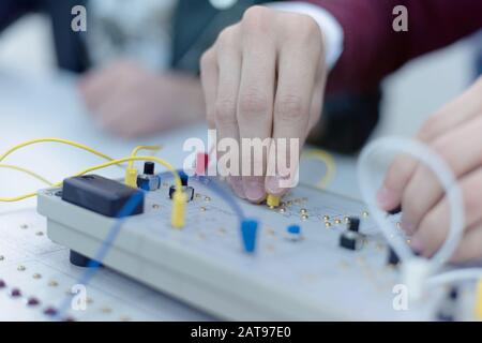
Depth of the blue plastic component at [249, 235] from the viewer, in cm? About 55.2 cm.
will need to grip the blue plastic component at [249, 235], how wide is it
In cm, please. Maybe 0.8 cm.
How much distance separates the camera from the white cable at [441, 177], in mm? Close to 542 mm.
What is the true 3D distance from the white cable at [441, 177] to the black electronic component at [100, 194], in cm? Estimated: 20.1 cm.
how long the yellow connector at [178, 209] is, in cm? My estimate is 2.2 cm.
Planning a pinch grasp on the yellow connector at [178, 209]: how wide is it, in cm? Probably around 0.7 cm.
